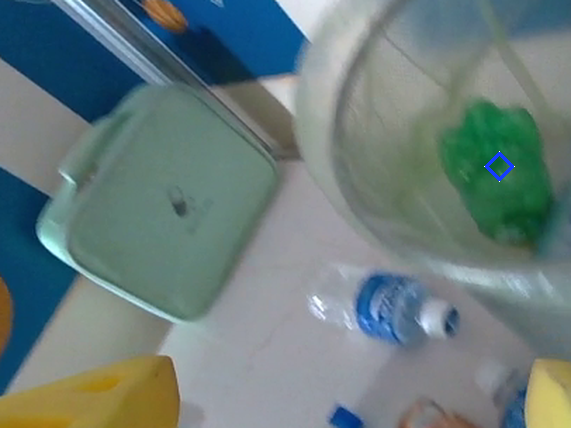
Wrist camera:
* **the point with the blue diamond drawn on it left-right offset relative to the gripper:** right: 89mm
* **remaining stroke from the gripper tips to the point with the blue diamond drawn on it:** 232mm
